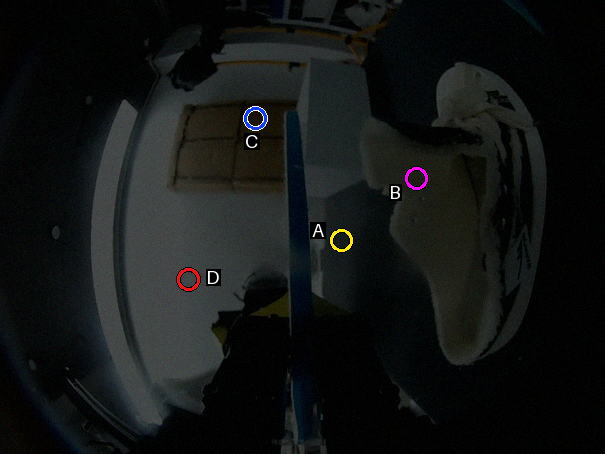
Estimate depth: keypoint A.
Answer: 1.8ft
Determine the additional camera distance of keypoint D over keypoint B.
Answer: 4.4ft
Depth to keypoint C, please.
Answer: 4.8ft
